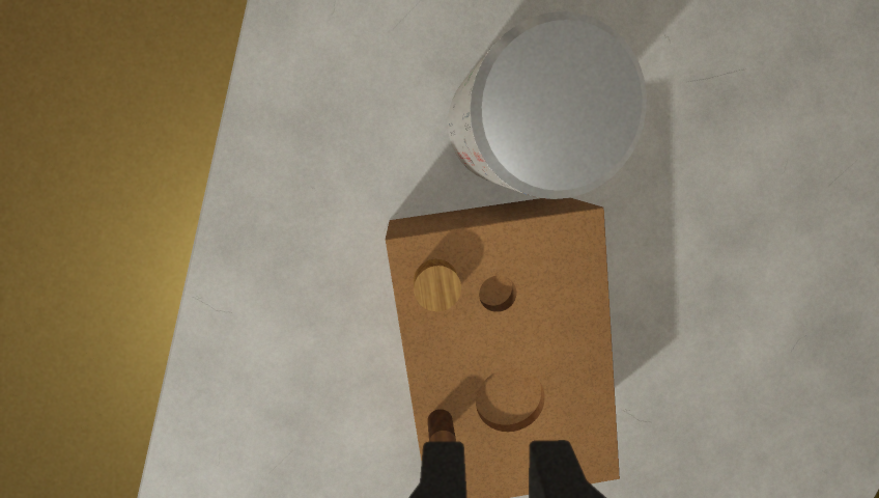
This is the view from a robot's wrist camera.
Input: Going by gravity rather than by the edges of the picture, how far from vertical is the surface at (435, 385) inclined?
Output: 90 deg.
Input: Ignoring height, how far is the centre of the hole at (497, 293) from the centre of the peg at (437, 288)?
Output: 3.4 cm.
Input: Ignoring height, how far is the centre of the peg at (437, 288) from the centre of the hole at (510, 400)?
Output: 8.2 cm.
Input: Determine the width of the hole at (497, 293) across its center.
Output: 2.0 cm.
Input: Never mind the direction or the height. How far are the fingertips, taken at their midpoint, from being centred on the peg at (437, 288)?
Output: 0.6 cm.
